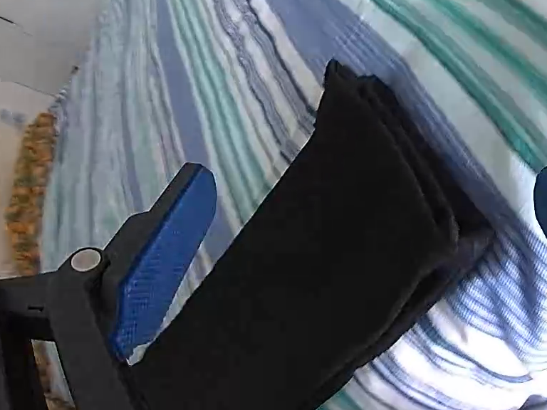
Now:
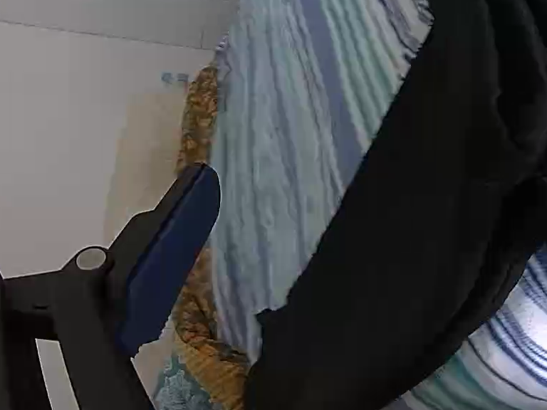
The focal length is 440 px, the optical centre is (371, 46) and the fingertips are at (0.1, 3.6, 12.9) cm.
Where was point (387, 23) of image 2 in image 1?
[264, 121]
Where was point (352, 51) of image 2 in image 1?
[224, 138]
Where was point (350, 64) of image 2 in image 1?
[220, 149]
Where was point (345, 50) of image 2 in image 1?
[215, 135]
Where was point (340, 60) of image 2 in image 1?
[209, 143]
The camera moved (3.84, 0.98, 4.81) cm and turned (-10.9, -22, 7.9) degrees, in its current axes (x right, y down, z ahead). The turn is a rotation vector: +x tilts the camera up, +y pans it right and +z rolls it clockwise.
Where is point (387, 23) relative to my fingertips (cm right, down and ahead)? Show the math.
Same point in image 1: (264, 121)
Lens distortion: too large to triangulate
Estimated depth ≈ 27.2 cm
Right of the camera = (x - centre x) * depth / focal length = (387 - 371) * 27.2 / 440 = 1.0 cm
Down from the camera = (y - centre y) * depth / focal length = (23 - 46) * 27.2 / 440 = -1.4 cm
Offset = (right, down, depth) - fingertips = (1.0, -1.4, 27.2) - (0.1, 3.6, 12.9) = (0.9, -5.0, 14.3) cm
Would closing now pinch that exact spot? no
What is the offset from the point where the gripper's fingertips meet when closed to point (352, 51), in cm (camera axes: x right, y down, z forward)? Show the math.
Same point in image 1: (224, 138)
Lens distortion: too large to triangulate
Estimated depth ≈ 33.2 cm
Right of the camera = (x - centre x) * depth / focal length = (352 - 371) * 33.2 / 440 = -1.4 cm
Down from the camera = (y - centre y) * depth / focal length = (51 - 46) * 33.2 / 440 = 0.4 cm
Offset = (right, down, depth) - fingertips = (-1.4, 0.4, 33.2) - (0.1, 3.6, 12.9) = (-1.5, -3.2, 20.3) cm
Would closing now pinch that exact spot? no
